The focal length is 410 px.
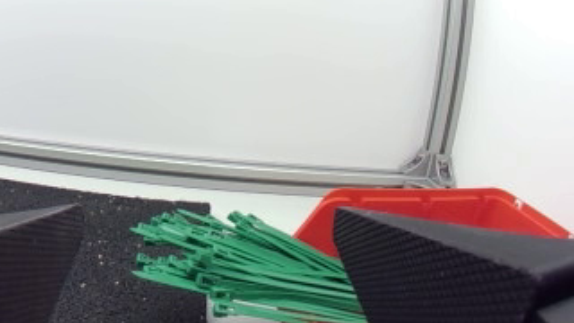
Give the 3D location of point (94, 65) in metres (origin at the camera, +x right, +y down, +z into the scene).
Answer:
(-0.292, -0.144, 0.559)

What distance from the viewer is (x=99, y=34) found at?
54.6cm

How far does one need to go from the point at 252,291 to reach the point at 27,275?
19.1cm

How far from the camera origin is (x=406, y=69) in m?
0.643

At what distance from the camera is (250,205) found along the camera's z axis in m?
0.573

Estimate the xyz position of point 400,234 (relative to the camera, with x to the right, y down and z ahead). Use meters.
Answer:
(0.023, 0.015, 0.079)

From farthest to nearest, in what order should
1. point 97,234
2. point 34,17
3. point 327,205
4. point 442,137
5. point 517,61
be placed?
point 442,137, point 34,17, point 517,61, point 97,234, point 327,205

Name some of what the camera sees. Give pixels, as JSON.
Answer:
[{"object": "red box", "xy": [443, 212]}]

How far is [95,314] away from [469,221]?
340 mm

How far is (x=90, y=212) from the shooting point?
443 millimetres

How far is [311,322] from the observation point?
253 millimetres

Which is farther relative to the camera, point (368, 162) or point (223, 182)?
point (368, 162)

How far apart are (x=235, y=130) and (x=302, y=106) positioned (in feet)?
0.361

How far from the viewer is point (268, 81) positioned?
615 mm

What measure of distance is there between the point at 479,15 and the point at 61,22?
0.653m

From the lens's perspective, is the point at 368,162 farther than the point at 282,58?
Yes

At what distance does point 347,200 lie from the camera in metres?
0.333

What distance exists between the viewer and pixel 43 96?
56.0cm
